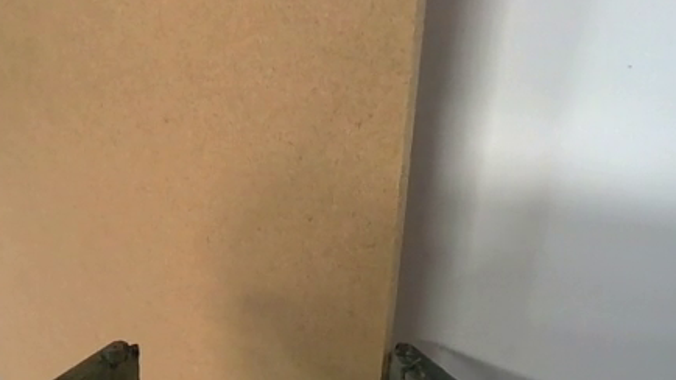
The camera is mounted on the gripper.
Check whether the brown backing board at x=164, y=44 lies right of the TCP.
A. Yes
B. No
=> B
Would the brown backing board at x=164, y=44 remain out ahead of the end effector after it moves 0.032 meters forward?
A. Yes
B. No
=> A
